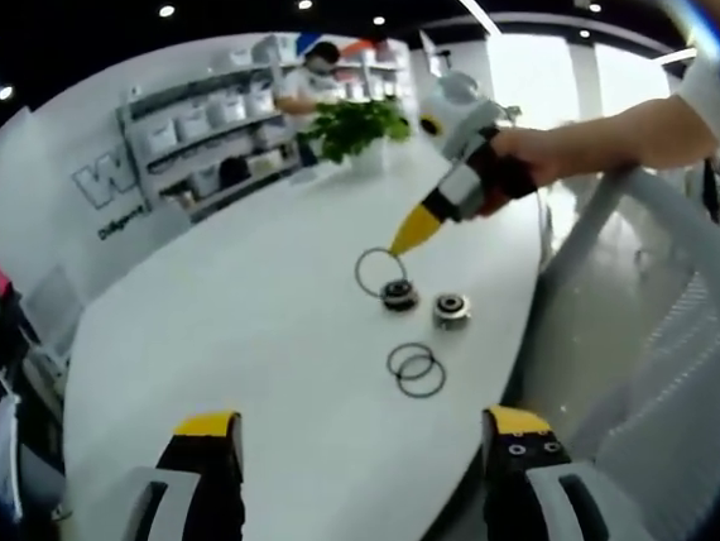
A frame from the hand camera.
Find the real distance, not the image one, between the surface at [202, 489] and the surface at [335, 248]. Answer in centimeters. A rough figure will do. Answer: I'd say 44 cm.
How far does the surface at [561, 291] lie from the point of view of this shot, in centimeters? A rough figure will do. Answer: Close to 27 cm.
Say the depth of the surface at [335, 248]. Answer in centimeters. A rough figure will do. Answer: The depth is 48 cm.
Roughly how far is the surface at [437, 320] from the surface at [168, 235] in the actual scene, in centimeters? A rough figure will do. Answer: My estimate is 130 cm.
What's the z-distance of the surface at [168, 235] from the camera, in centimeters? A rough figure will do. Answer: Close to 106 cm.
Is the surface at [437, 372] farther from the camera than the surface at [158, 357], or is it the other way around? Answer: the surface at [158, 357]
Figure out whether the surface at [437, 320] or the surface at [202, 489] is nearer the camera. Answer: The closer one is the surface at [202, 489].
